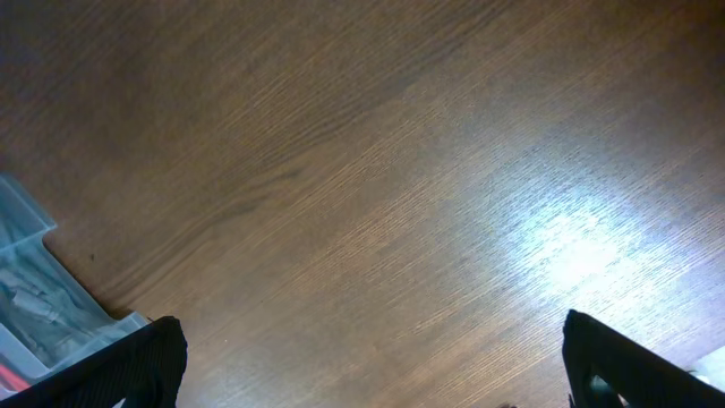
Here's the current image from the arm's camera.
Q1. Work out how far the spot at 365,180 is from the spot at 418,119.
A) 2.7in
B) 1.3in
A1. A

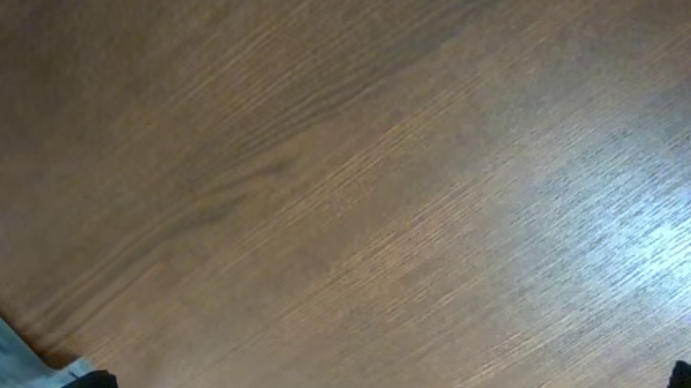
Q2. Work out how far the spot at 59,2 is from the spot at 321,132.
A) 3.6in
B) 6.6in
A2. B

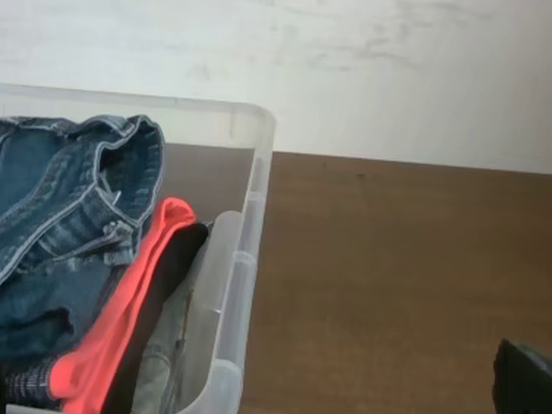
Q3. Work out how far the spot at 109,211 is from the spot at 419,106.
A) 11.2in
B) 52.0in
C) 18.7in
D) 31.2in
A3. C

